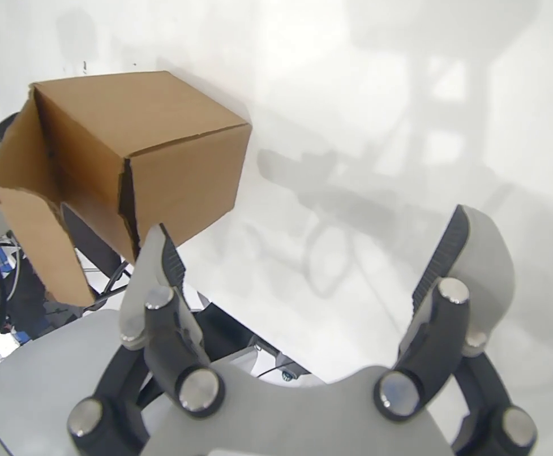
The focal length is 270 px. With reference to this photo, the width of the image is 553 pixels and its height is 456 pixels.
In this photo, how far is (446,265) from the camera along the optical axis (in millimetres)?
78

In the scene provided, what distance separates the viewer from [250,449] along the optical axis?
5.2 centimetres

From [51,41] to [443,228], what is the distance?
36.4 cm

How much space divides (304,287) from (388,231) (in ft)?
0.288

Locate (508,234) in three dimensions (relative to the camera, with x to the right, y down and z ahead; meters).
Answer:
(0.108, 0.003, 0.116)

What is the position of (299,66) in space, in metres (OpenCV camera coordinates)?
(0.012, -0.082, 0.130)

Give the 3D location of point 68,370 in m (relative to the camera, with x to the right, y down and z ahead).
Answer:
(-0.269, 0.186, 0.359)

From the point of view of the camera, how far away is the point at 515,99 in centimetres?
9.1

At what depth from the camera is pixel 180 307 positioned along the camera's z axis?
87 mm

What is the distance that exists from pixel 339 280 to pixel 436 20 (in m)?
0.152

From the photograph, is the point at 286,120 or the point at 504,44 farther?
the point at 286,120

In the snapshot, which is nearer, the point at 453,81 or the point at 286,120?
the point at 453,81

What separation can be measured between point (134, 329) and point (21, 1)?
36.5cm

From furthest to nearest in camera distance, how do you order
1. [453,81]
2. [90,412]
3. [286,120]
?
[286,120] → [453,81] → [90,412]

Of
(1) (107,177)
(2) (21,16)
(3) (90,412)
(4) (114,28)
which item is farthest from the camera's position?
(2) (21,16)

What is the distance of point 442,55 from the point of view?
0.316 feet

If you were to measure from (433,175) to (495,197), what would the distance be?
27mm

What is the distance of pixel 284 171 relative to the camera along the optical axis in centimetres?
16.7

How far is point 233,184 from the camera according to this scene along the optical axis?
189 millimetres

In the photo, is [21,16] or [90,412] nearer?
[90,412]

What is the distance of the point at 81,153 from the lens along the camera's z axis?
0.126 meters

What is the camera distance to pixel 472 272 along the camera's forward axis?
0.234ft

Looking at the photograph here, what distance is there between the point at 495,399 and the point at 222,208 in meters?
0.169
